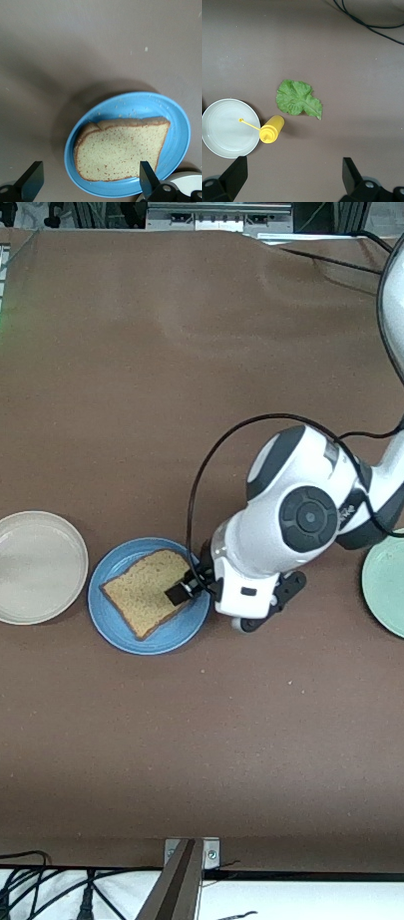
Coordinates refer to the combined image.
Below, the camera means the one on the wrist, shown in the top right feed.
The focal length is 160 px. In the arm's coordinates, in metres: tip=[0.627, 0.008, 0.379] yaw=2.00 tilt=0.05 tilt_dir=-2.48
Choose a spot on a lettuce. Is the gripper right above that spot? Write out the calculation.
Lettuce: at (297, 99)
Going straight down, the gripper lands at: (303, 112)
Error right in the picture ~ -0.020 m
Error up in the picture ~ 0.043 m
Picture right, in the arm's axes = (cos(yaw), sin(yaw)) = (cos(2.00), sin(2.00)) = (-0.416, 0.909)
Picture up, in the arm's axes = (-sin(yaw), cos(yaw)) = (-0.909, -0.416)
Move = error right * picture right + error up * picture up = -0.020 * (-0.416, 0.909) + 0.043 * (-0.909, -0.416) = (-0.031, -0.036) m
New position = tip + move = (0.627, 0.008) + (-0.031, -0.036) = (0.596, -0.028) m
Distance to move = sqrt((-0.031)**2 + (-0.036)**2) = 0.048 m
Lined up (within 0.02 m)? 0.048 >= 0.02, so no
